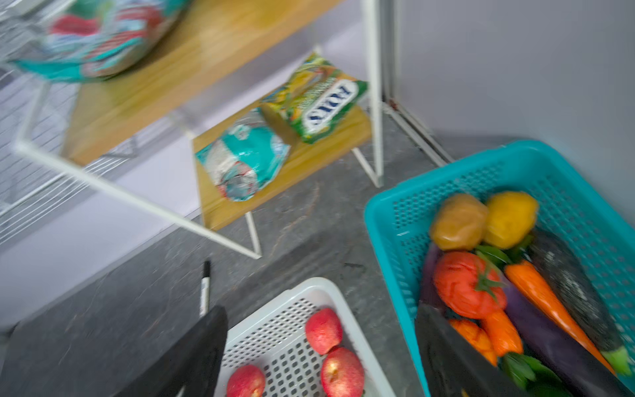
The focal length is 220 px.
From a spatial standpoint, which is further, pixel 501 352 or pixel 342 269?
pixel 342 269

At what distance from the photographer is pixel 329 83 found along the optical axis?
0.340 metres

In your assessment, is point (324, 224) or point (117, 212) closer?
point (324, 224)

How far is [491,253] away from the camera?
328mm

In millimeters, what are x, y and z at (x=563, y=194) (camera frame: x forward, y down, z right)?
(285, 4, 311)

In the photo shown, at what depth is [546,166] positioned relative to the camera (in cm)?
29.6

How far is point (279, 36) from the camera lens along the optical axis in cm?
17.8

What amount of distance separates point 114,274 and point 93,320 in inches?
3.78

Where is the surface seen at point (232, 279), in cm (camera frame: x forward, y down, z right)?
(46.4, 17.3, -18.6)

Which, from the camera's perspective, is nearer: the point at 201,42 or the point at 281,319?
the point at 201,42

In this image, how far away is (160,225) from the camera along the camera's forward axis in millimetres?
583

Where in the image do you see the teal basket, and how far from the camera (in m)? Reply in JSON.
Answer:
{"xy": [482, 161], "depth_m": 0.314}

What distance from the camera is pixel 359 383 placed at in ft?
0.952

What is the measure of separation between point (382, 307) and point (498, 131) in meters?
0.325

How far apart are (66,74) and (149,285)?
49.6 cm

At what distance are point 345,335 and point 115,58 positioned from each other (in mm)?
396

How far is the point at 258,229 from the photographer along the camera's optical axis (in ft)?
1.630

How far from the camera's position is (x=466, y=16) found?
313 millimetres
